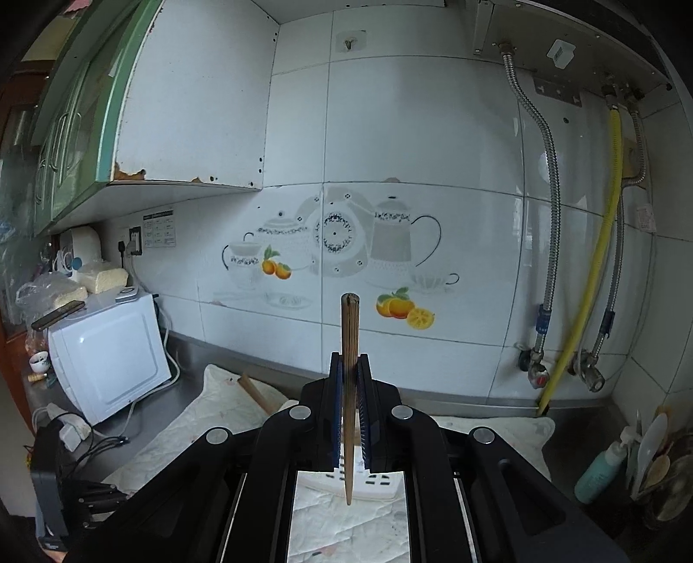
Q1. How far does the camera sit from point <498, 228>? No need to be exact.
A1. Depth: 35cm.

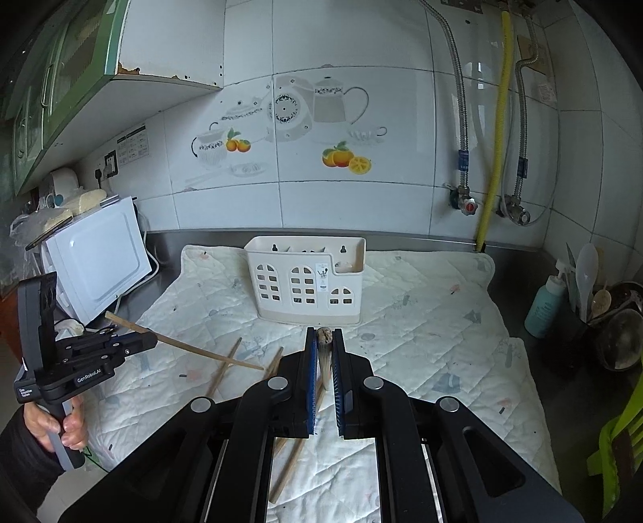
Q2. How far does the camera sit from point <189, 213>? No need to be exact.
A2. Depth: 60cm.

